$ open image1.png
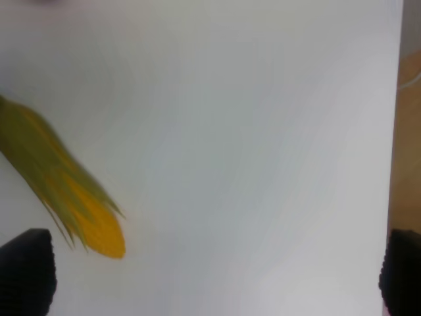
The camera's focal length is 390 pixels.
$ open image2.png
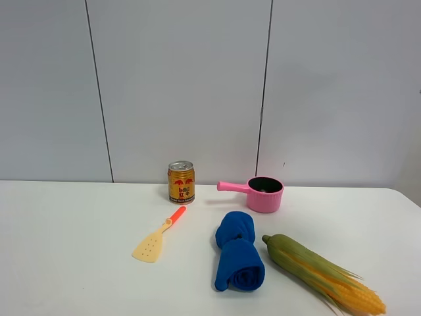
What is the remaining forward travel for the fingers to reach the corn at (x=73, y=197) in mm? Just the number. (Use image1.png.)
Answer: 251
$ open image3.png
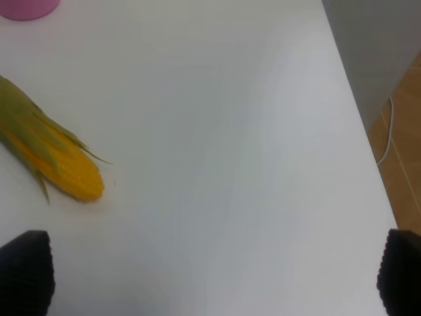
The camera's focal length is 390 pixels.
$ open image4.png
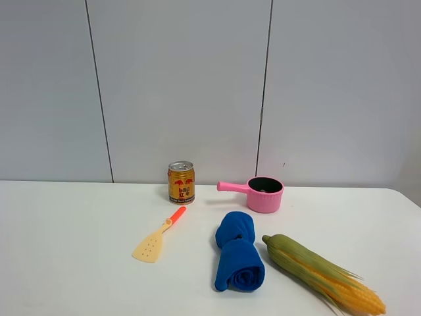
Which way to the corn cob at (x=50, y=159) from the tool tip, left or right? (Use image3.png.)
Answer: left
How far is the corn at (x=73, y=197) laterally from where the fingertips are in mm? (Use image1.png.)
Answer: 137 left
